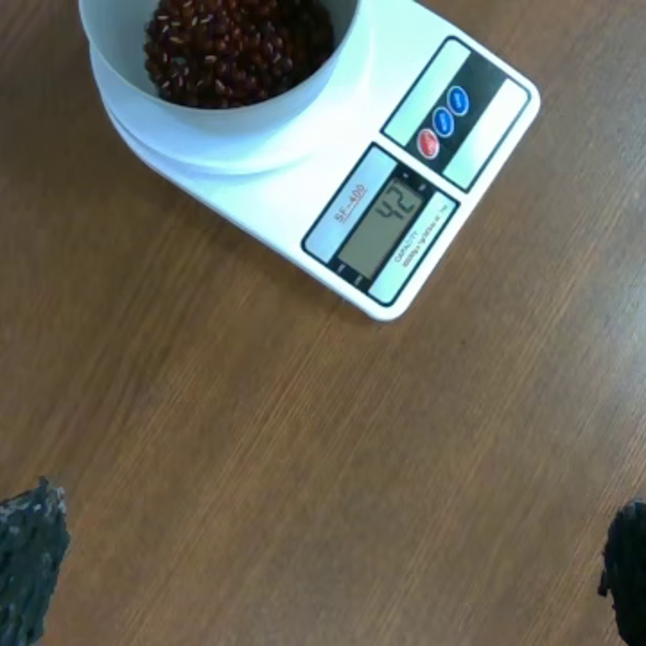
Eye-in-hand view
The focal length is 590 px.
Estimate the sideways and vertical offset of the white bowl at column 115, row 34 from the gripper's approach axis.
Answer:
left by 10.3 cm, up by 7.4 cm
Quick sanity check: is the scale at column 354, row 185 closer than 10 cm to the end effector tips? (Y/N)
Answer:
N
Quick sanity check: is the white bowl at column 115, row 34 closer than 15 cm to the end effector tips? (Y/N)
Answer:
N
